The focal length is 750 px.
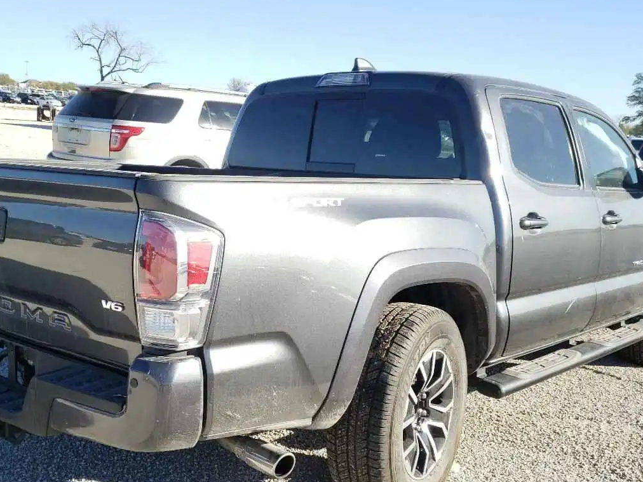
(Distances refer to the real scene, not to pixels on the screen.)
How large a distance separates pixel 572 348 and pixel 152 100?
6.99m

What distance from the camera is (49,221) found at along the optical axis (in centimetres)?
262

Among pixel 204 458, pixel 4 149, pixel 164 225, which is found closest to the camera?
pixel 164 225

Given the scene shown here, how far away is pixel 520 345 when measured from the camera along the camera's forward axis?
3.95 meters

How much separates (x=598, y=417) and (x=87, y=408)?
332 centimetres

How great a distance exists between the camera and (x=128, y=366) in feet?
8.14

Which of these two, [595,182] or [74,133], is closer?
[595,182]

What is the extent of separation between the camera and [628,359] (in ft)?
19.0

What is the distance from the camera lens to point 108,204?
7.99 feet

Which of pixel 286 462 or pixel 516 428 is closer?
pixel 286 462

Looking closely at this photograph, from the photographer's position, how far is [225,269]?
2.42 metres

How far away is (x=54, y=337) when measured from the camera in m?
2.69

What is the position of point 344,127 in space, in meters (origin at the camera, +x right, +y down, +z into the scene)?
(0.12, -0.63, 4.18)

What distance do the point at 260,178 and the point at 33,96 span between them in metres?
82.5

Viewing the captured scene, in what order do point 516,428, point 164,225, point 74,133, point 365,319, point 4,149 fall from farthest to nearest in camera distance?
point 4,149
point 74,133
point 516,428
point 365,319
point 164,225

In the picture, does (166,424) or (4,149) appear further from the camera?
(4,149)

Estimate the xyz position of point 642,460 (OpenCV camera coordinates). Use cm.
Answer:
(169, 117, 399)

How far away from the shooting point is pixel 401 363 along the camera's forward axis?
302cm

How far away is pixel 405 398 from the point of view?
10.0 feet

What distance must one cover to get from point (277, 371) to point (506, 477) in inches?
65.6

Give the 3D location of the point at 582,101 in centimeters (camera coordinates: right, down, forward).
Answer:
(165, -88, 481)

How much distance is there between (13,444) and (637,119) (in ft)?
147

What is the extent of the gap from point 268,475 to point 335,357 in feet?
1.68
